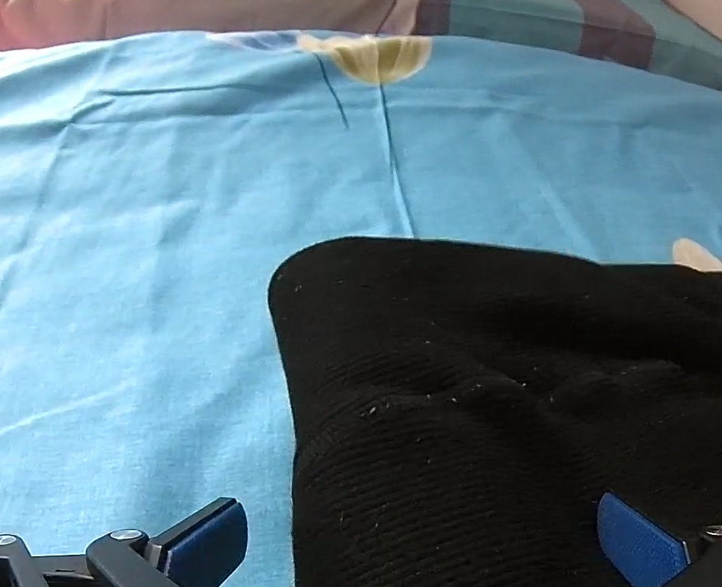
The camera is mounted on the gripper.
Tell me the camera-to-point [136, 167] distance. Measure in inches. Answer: About 13.2 in from the camera.
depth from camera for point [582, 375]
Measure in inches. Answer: The camera is 6.6 in from point [582, 375].
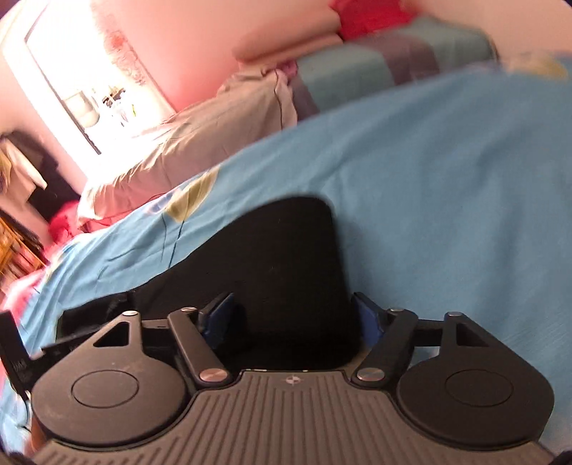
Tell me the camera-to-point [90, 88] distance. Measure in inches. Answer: About 60.6 in from the camera.
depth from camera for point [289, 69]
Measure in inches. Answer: The camera is 32.9 in from point [289, 69].
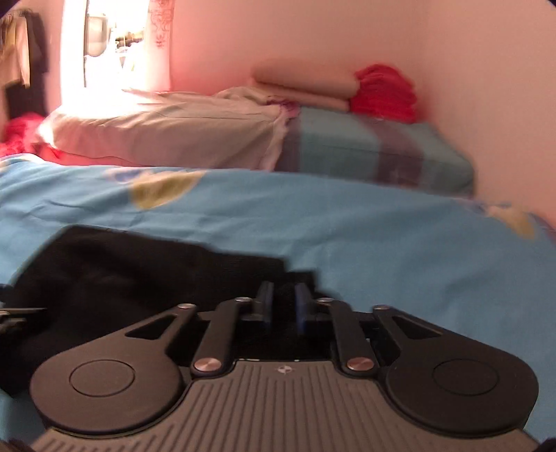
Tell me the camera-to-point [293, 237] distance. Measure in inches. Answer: About 10.4 in from the camera.
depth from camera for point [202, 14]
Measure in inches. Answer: The camera is 39.2 in from point [202, 14].
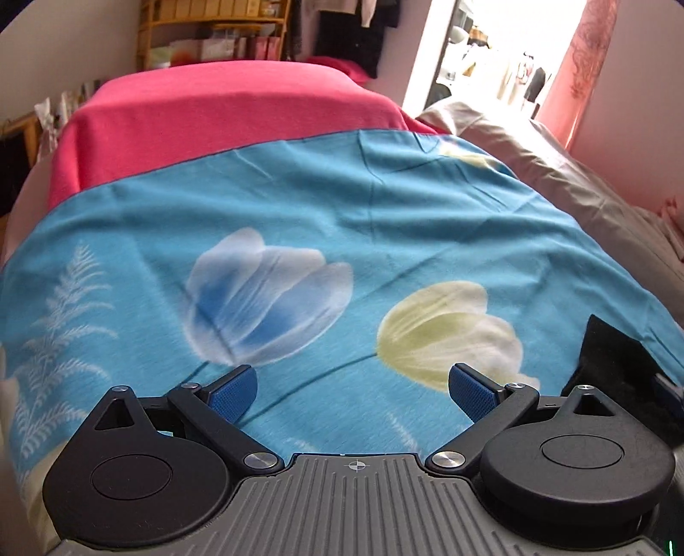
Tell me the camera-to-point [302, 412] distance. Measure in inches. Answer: About 5.8 in from the camera.
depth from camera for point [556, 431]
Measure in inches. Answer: The camera is 2.4 in from point [556, 431].
